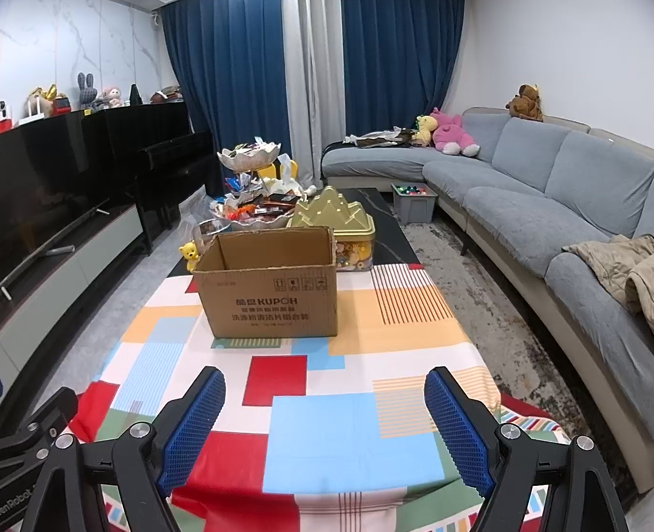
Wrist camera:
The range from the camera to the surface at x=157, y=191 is 1.96 m.
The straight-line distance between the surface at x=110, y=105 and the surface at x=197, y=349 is 2.24 m.
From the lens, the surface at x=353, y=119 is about 2.67 m away.
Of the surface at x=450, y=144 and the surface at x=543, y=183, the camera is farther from the surface at x=450, y=144.
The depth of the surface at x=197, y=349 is 0.50 m.
